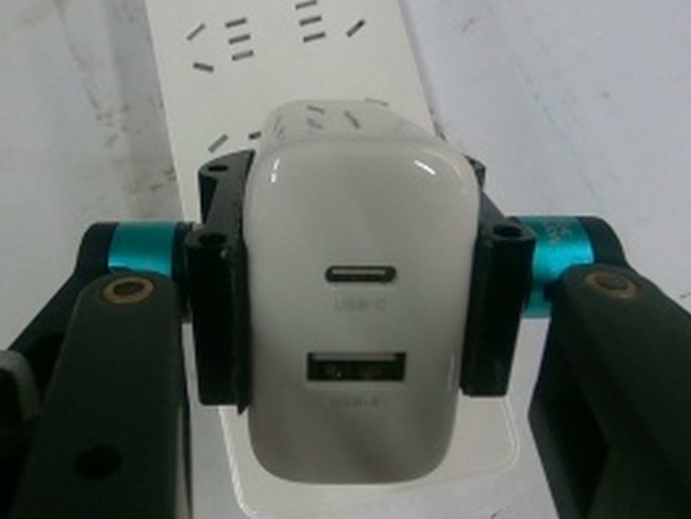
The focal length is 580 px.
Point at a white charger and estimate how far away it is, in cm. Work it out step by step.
Position in the image: (362, 204)
Edge pixels: (251, 291), (468, 291)
Apparent span = 468 − 251 = 217 px
Physical span ≈ 3.3 cm
Depth = focal length × physical span / apparent span = 580 × 3.3 / 217 = 8.8 cm
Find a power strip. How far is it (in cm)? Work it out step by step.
Position in the image: (272, 3)
Edge pixels: (160, 68), (401, 24)
Apparent span = √((401 − 160)² + (68 − 24)²) = 245 px
Physical span ≈ 8.4 cm
Depth = focal length × physical span / apparent span = 580 × 8.4 / 245 = 19.9 cm
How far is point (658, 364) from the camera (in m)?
0.062
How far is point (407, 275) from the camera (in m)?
0.086
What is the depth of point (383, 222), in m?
0.085
